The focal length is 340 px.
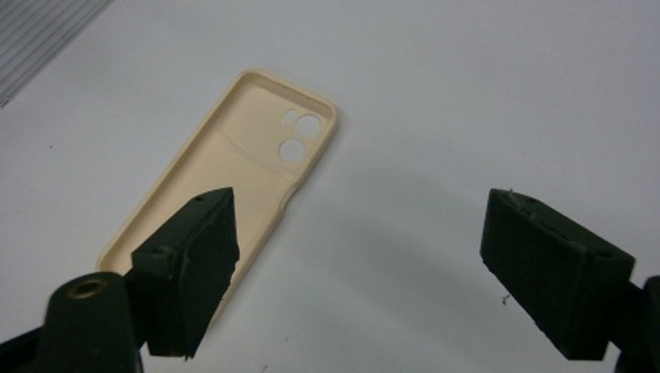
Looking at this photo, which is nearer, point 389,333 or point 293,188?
point 389,333

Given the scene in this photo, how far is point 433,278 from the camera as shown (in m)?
0.190

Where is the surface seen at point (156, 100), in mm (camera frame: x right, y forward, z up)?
(-126, 245, 62)

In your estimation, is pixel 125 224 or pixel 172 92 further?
pixel 172 92

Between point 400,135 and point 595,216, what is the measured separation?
122mm

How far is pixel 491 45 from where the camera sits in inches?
9.42

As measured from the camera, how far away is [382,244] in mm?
199

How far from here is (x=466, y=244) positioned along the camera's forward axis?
19.5 centimetres

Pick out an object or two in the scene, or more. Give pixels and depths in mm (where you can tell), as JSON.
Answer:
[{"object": "case", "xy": [242, 170], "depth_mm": 221}, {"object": "clear shell", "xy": [38, 30]}]

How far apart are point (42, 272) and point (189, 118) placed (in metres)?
0.132

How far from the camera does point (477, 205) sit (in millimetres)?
202

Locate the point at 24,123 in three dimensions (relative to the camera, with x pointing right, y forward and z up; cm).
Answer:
(-22.4, 24.6, 4.6)

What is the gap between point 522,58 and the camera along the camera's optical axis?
234 mm

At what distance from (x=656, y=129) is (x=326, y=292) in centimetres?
22.7

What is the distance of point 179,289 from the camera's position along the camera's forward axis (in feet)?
0.211

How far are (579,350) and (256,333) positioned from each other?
159mm

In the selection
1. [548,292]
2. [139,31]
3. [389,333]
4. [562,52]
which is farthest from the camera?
[139,31]

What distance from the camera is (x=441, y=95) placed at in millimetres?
229
